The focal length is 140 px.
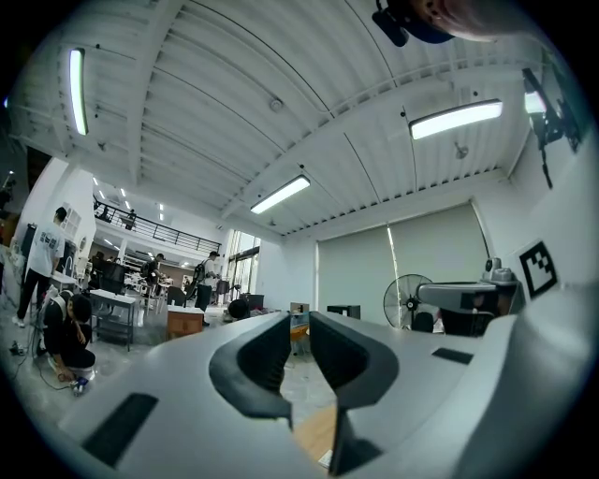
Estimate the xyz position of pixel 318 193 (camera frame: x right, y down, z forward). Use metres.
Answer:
(0.377, -0.804, 2.359)

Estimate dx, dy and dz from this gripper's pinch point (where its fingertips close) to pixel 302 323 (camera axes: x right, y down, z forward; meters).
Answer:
(0.108, 1.617, 2.444)

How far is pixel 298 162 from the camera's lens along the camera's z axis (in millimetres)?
1770

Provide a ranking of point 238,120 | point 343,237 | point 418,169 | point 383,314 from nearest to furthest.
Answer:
point 238,120 < point 418,169 < point 383,314 < point 343,237

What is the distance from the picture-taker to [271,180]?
6.904ft

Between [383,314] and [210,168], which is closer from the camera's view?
[210,168]

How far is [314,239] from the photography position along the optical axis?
138.26 inches

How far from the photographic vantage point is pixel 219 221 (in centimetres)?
292.0

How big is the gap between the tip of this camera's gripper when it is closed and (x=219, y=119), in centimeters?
193.5

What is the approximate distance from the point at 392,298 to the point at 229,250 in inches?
218.88

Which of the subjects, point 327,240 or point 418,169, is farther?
point 327,240

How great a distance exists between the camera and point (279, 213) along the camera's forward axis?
3059 mm

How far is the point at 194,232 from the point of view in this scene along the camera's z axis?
14.953ft

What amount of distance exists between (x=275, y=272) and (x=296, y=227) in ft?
4.895

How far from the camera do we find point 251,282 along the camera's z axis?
4867mm

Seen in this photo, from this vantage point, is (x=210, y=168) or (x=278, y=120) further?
(x=210, y=168)

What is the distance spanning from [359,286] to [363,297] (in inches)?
9.28

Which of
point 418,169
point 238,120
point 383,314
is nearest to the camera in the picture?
point 238,120

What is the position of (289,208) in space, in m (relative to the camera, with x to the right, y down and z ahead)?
(-0.148, -0.640, 2.833)

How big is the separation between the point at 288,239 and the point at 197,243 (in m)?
3.603

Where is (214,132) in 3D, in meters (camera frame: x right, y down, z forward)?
(-0.978, -1.279, 1.295)

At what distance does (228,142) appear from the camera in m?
1.457

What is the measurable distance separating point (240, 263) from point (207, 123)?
5.002m

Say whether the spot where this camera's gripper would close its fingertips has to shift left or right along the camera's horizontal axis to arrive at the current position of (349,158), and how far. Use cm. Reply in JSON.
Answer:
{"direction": "right", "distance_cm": 68.8}

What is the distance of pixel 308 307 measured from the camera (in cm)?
301.0

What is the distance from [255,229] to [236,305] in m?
2.031

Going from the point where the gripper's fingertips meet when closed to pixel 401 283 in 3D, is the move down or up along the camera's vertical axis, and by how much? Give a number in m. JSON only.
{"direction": "down", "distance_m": 0.550}
